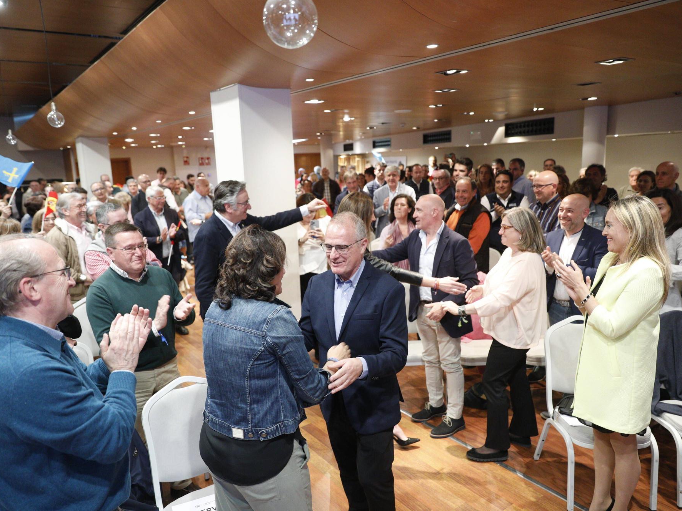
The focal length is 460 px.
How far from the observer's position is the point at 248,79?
4.92 meters

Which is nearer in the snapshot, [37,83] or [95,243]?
[95,243]

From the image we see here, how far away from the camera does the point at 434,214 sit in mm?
3287

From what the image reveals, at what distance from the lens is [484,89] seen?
7.25 m

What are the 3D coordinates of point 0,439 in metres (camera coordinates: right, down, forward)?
(-0.92, 0.50, 1.22)

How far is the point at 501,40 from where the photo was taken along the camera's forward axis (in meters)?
4.12

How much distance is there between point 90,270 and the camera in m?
3.35

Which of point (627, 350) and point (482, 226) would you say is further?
point (482, 226)

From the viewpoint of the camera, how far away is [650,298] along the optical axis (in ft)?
6.83

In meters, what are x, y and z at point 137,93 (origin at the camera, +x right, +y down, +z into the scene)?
(-3.06, -2.45, 6.82)

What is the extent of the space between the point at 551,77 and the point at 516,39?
253 centimetres

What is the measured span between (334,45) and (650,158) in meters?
11.4

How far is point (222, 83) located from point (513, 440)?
4.61 meters

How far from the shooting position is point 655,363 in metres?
2.24

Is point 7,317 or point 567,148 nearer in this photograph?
point 7,317

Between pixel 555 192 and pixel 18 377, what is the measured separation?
16.5 ft

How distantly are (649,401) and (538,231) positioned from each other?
1.15 meters

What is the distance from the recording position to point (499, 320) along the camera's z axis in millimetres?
3012

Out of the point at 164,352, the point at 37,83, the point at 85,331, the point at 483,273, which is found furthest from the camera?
the point at 37,83

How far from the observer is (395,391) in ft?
7.10

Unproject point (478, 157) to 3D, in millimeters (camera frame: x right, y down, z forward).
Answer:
(5211, -3718, 17385)

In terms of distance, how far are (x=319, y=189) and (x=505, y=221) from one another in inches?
267

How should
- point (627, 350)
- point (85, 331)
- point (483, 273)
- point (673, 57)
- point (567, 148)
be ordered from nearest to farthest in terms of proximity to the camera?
point (627, 350) → point (85, 331) → point (483, 273) → point (673, 57) → point (567, 148)
